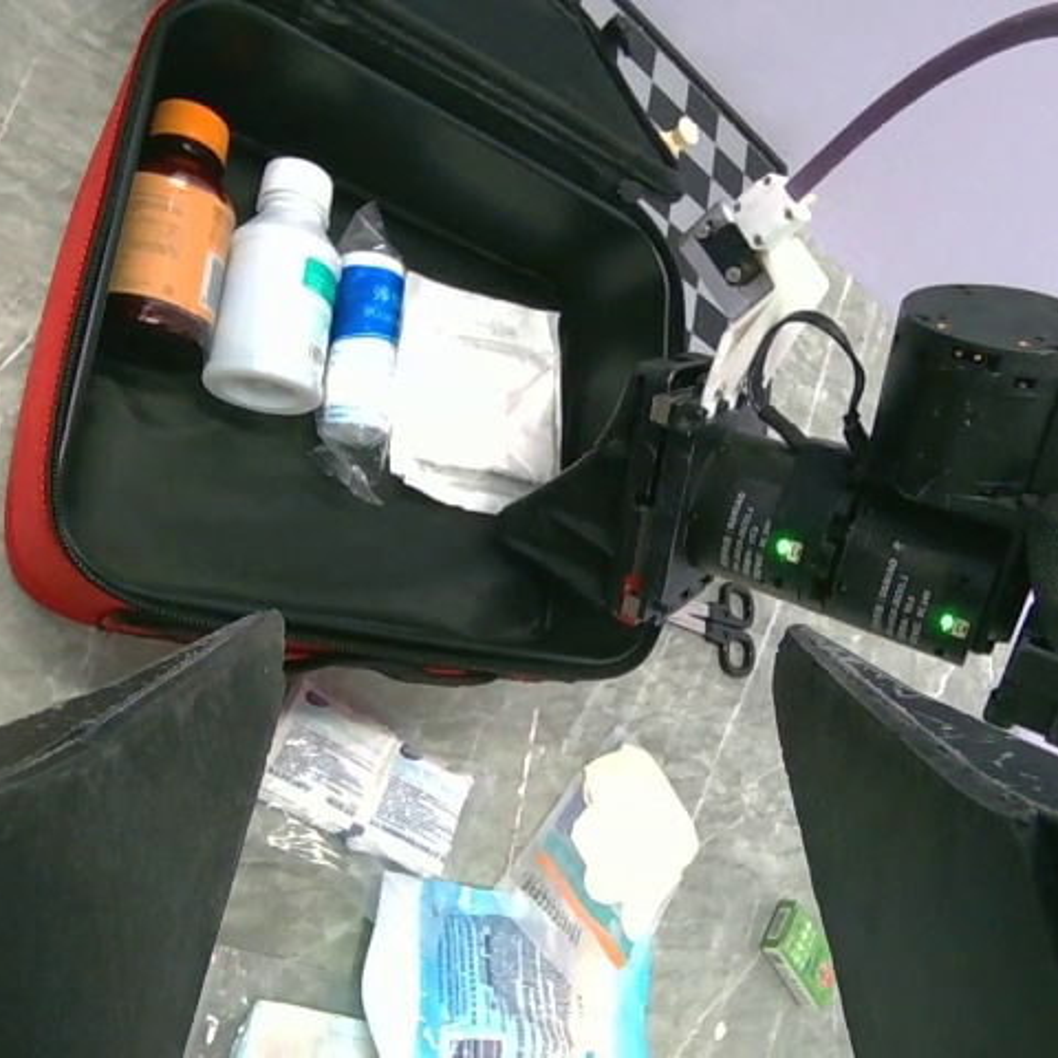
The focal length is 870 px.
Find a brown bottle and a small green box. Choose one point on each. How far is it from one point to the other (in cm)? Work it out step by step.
Brown bottle: pixel (170, 263), depth ≈ 31.1 cm
Small green box: pixel (796, 948), depth ≈ 52.3 cm
Difference in the image plane ≈ 45.3 cm
Depth difference = 52.3 - 31.1 = 21.2 cm
Total distance = sqrt(difference in the image plane^2 + depth difference^2) = sqrt(45.3^2 + 21.2^2) = 50.0 cm
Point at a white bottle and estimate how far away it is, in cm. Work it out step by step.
Pixel: (283, 270)
Edges: (257, 411), (310, 163)
Size in the image = sqrt((310 - 257)^2 + (411 - 163)^2) = 254 px
Physical size ≈ 10.7 cm
Distance from the camera = focal length * physical size / size in the image = 870 * 10.7 / 254 = 36.6 cm
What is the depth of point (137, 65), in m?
0.292
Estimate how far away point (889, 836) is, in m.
0.096
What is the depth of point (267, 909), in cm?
34.1
